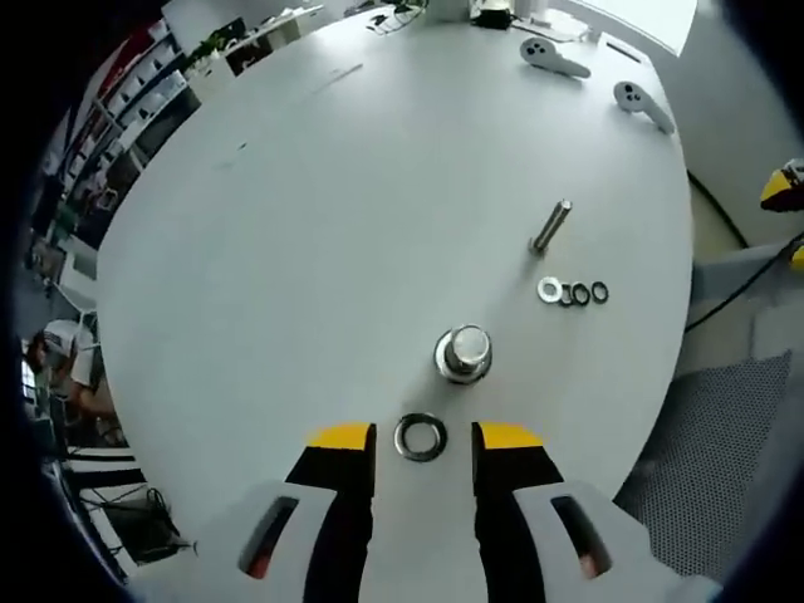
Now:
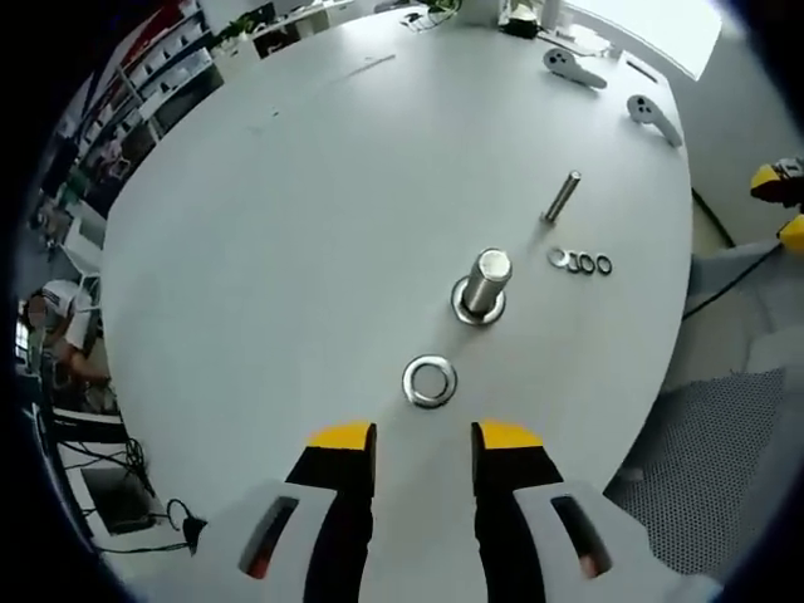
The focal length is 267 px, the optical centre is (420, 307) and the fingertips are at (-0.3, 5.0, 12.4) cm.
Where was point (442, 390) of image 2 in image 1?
[433, 444]
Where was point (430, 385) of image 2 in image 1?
[421, 440]
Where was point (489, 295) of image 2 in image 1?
[470, 366]
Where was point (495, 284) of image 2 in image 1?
[475, 363]
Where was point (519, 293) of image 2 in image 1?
[509, 330]
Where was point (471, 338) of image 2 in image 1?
[458, 392]
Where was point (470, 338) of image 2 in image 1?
[457, 392]
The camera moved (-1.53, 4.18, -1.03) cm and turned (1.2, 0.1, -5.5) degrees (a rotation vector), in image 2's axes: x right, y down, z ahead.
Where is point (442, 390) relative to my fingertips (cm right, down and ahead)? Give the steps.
In image 1: (433, 444)
Lens distortion: too large to triangulate
Depth by eye: about 17.3 cm
Right of the camera: about 1.5 cm
Down from the camera: about 5.6 cm
Offset = (right, down, depth) - fingertips = (1.5, 5.6, 17.3) - (-0.3, 5.0, 12.4) = (1.8, 0.6, 4.9) cm
If I closed now, would that point be between the fingertips? no
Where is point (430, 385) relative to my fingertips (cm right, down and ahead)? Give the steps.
In image 1: (421, 440)
Lens distortion: too large to triangulate
Depth by eye: about 17.4 cm
Right of the camera = (x - centre x) * depth / focal length = (430 - 420) * 17.4 / 267 = 0.7 cm
Down from the camera = (y - centre y) * depth / focal length = (385 - 307) * 17.4 / 267 = 5.1 cm
Offset = (right, down, depth) - fingertips = (0.7, 5.1, 17.4) - (-0.3, 5.0, 12.4) = (1.0, 0.1, 5.0) cm
If I closed now, would that point be between the fingertips? no
